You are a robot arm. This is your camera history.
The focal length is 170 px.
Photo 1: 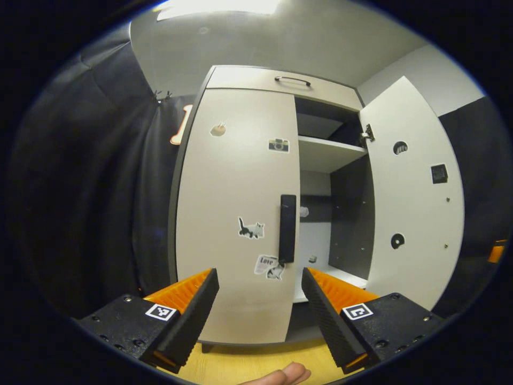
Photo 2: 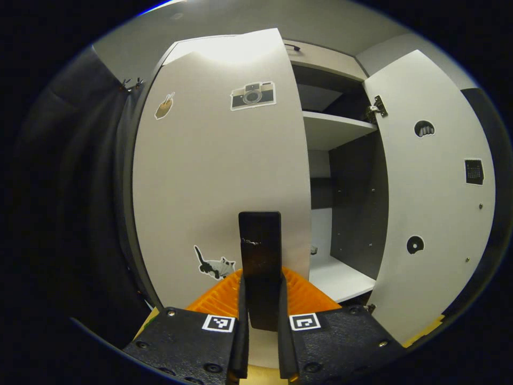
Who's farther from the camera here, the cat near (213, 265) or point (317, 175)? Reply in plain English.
I think point (317, 175).
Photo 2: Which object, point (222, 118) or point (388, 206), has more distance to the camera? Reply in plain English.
The farther one is point (388, 206).
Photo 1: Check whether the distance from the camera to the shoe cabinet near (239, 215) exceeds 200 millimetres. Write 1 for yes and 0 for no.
1
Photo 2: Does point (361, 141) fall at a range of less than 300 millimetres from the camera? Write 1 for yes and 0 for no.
0
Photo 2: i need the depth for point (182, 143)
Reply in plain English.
Estimated at 194 millimetres.
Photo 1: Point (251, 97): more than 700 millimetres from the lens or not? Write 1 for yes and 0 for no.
0
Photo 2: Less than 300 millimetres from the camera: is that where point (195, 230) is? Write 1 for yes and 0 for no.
1
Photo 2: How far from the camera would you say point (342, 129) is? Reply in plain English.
It's about 346 millimetres away.
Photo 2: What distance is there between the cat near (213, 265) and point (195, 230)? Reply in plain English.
Somewhere around 50 millimetres.
